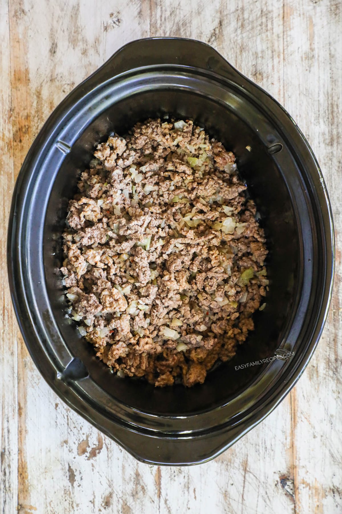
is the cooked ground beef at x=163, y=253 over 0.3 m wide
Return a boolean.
false
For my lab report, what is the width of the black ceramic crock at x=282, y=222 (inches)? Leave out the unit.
10.3
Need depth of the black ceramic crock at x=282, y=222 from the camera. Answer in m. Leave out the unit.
0.425
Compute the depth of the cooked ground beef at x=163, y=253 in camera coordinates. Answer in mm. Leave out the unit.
440
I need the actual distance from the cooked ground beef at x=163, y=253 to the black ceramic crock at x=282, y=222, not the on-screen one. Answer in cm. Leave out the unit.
10.6
